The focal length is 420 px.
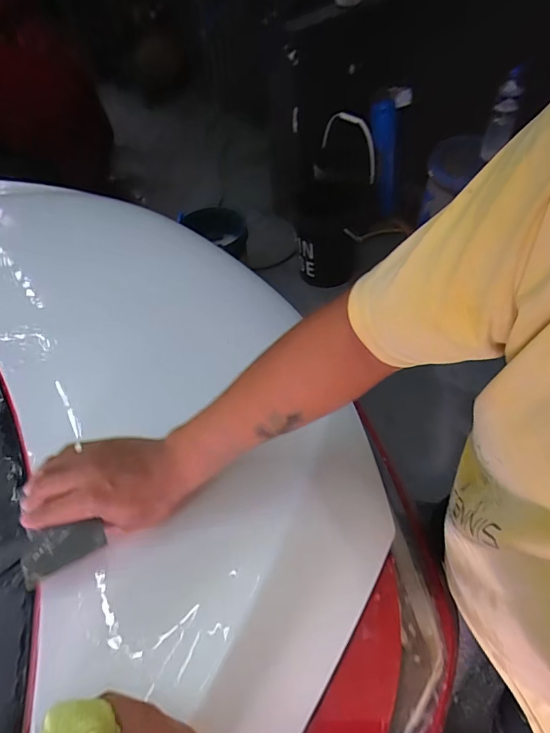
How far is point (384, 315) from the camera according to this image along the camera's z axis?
13.64 inches

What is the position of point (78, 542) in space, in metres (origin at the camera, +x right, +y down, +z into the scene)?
(-0.188, 0.169, 0.407)

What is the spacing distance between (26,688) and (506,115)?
1866 mm

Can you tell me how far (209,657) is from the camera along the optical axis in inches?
15.08

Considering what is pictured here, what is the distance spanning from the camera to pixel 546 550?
29.8 cm

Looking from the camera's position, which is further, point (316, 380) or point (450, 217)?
point (316, 380)

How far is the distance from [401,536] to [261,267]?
1715 mm

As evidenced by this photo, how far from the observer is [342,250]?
6.476ft

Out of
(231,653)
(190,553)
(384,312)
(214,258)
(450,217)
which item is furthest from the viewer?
(214,258)

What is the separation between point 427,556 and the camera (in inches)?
26.15

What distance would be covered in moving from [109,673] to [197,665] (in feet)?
0.240

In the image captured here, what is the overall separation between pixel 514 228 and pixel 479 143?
5.594 ft

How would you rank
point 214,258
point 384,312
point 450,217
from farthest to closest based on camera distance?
1. point 214,258
2. point 384,312
3. point 450,217

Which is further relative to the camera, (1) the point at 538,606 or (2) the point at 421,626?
(2) the point at 421,626

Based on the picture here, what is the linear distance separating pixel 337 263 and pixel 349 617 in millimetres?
1768

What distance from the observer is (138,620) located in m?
0.389

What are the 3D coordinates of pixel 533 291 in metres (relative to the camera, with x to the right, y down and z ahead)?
(0.155, -0.045, 0.256)

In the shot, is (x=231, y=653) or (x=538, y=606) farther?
(x=231, y=653)

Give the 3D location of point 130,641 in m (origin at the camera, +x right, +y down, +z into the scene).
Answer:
(-0.129, 0.245, 0.378)

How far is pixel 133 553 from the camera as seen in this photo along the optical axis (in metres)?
0.422

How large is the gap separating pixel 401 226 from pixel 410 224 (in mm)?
70

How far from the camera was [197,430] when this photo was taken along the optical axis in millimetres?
421

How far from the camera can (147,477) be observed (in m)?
0.403
